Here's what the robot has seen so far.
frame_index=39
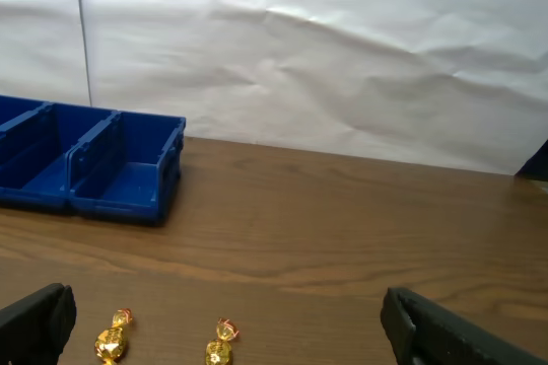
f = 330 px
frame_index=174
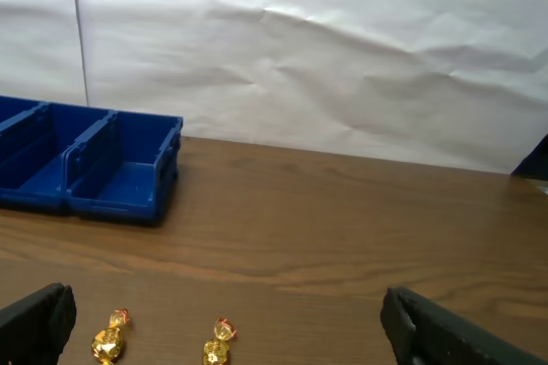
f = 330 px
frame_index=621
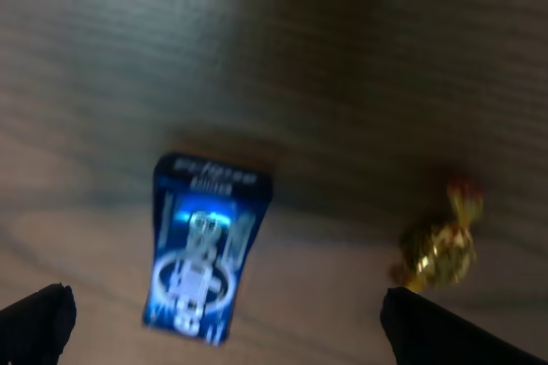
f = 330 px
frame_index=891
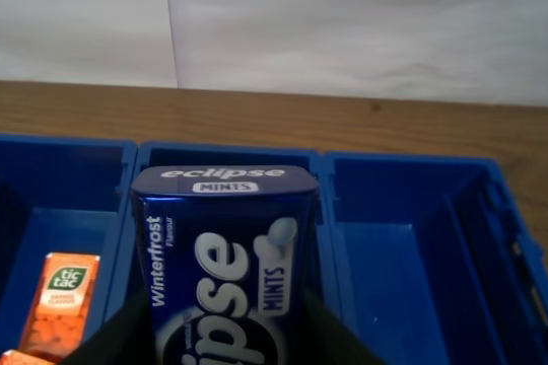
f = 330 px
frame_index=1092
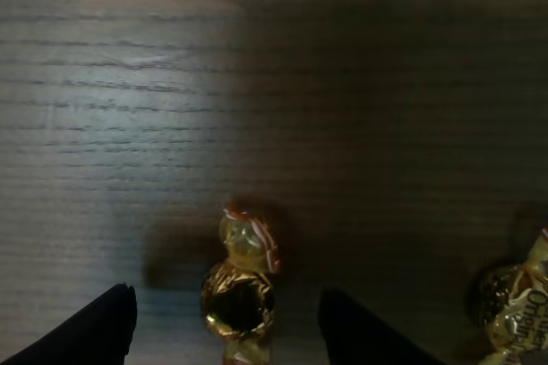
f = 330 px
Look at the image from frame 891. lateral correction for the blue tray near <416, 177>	right
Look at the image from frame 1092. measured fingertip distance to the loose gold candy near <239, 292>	0.2 inches
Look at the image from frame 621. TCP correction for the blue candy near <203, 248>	left: 0.4 inches, up: 0.0 inches
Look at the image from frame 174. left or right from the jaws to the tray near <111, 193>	left
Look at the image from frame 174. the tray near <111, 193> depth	17.0 inches
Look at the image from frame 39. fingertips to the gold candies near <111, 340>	7.7 inches
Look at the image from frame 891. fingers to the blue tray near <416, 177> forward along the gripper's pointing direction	4.2 inches
